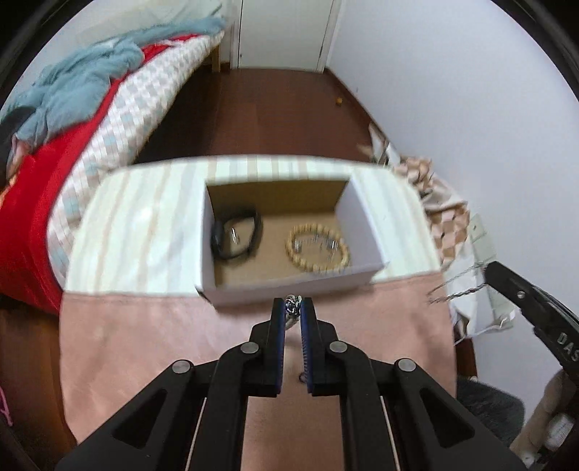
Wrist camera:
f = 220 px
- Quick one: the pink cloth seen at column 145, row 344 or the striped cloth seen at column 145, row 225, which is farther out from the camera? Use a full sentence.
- Of the striped cloth seen at column 145, row 225 and the pink cloth seen at column 145, row 344, the one sitting further away is the striped cloth.
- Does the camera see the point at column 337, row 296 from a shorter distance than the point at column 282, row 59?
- Yes.
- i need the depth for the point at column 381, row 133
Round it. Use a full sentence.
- The depth of the point at column 381, row 133 is 116 centimeters.
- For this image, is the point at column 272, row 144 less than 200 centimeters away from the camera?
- Yes.
